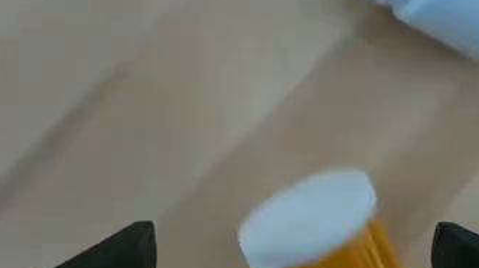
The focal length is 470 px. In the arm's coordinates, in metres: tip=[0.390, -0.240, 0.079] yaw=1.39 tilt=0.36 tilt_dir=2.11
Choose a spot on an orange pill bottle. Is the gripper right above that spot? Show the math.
Orange pill bottle: pixel (315, 244)
Spot straight below the gripper: (222, 188)
Gap right in the picture ≈ 0.023 m
Gap up in the picture ≈ -0.014 m
Picture right, in the arm's axes = (cos(yaw), sin(yaw)) = (cos(1.39), sin(1.39)) = (0.180, 0.984)
Picture up, in the arm's axes = (-sin(yaw), cos(yaw)) = (-0.984, 0.180)
Move = gap right × picture right + gap up × picture up = 0.023 × (0.180, 0.984) + (-0.014) × (-0.984, 0.180) = (0.018, 0.020) m
Goal = tip + move = (0.390, -0.240) + (0.018, 0.020) = (0.408, -0.220) m
Distance to move = √(0.018² + 0.020²) = 0.027 m
Lined up (within 0.02 m)? 0.027 ≥ 0.02, so no
